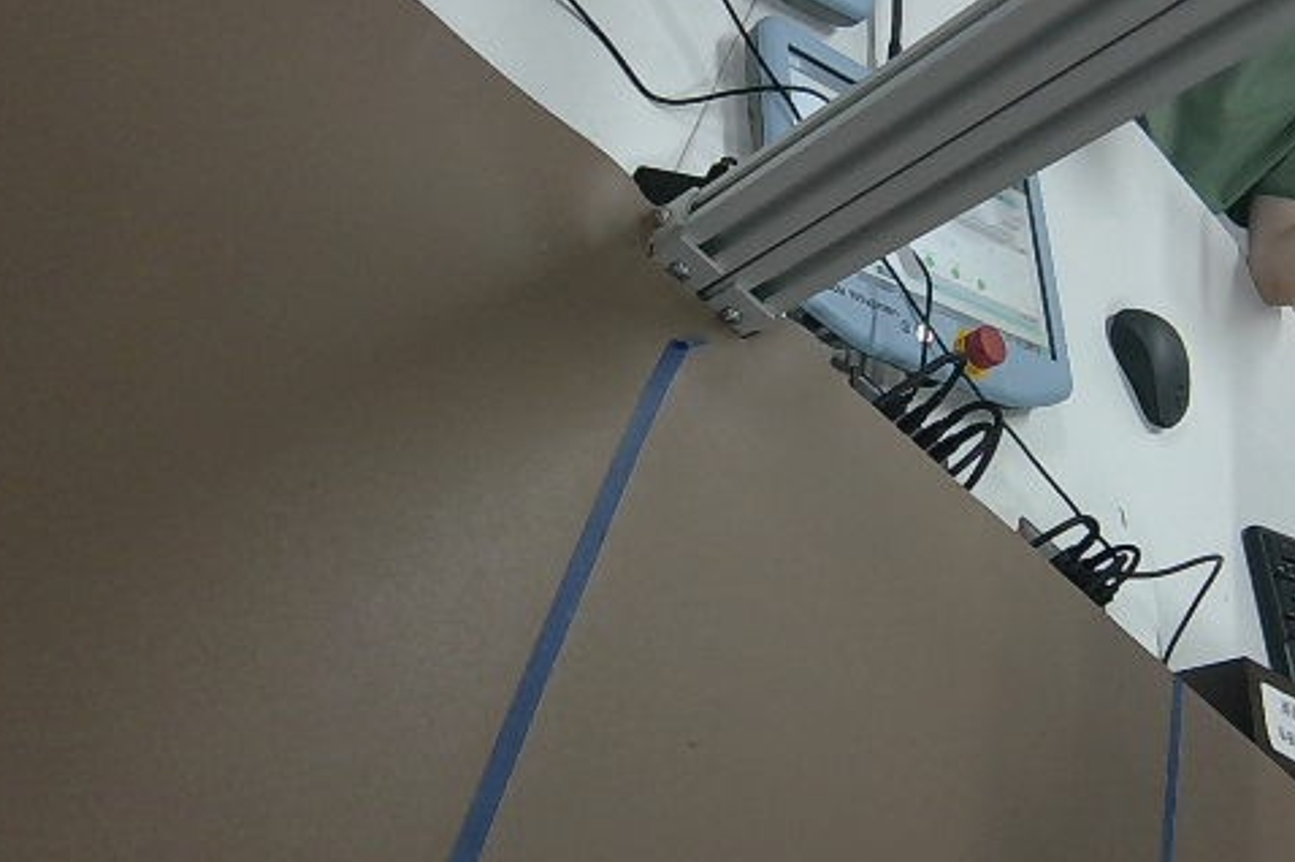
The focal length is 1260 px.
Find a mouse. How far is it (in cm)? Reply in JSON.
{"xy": [1150, 351], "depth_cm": 106.5}
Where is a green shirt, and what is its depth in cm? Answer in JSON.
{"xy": [1282, 123], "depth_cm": 134.5}
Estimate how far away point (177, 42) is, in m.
0.437
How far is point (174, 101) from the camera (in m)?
0.429
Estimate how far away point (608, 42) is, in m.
0.756
